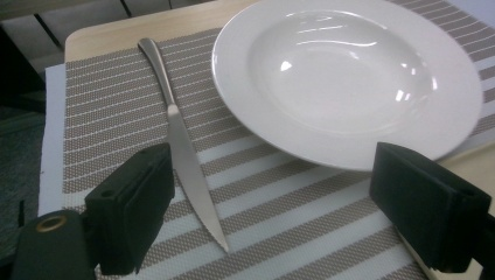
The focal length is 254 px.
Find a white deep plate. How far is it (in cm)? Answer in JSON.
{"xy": [344, 76], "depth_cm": 23.4}
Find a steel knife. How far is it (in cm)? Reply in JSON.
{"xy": [185, 146], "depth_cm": 19.8}
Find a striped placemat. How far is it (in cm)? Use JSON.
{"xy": [281, 216], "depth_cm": 16.5}
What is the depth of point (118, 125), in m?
0.213
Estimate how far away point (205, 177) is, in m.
0.184
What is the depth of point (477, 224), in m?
0.064
